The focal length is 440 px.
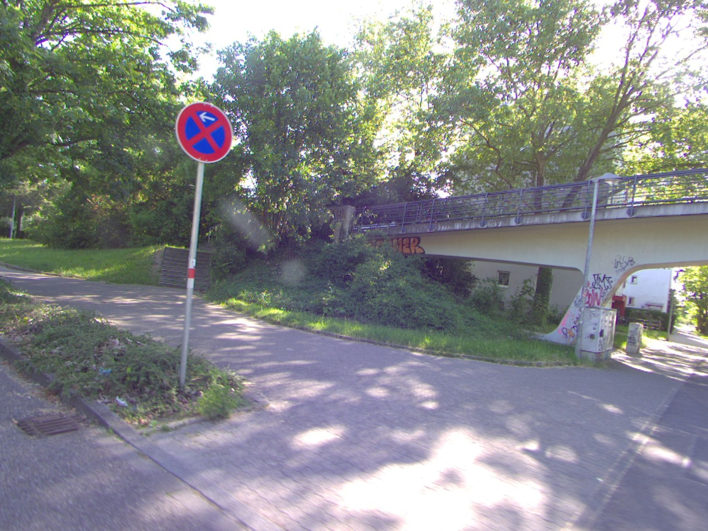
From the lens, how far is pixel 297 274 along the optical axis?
54.1ft

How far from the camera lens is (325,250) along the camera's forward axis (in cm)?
1673

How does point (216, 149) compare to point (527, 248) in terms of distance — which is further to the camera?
point (527, 248)

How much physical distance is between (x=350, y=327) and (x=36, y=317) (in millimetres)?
6356

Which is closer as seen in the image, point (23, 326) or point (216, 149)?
point (216, 149)

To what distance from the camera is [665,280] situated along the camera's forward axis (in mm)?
56480

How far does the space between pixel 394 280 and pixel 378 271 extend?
2329 mm

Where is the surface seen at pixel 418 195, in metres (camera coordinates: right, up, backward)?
(3.52, 3.71, -24.24)

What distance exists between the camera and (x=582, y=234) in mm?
15556

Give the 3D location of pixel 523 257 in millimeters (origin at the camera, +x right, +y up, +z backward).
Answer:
(6382, 273, -16626)

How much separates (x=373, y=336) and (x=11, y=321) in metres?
6.67

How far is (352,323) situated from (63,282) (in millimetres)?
9775

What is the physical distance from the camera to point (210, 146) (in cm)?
459

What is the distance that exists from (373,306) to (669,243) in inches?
381

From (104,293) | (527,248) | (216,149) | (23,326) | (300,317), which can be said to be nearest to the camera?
(216,149)

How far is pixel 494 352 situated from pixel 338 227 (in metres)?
8.84

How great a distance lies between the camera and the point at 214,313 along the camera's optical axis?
11341 mm

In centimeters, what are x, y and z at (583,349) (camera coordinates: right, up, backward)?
(578, -203, -1108)

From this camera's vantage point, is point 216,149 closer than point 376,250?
Yes

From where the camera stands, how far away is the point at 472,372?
7.92 meters

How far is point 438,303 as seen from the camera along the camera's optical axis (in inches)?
516

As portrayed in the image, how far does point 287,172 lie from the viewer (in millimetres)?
15154

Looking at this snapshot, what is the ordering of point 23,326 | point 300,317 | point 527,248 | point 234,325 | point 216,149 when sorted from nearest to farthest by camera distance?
1. point 216,149
2. point 23,326
3. point 234,325
4. point 300,317
5. point 527,248
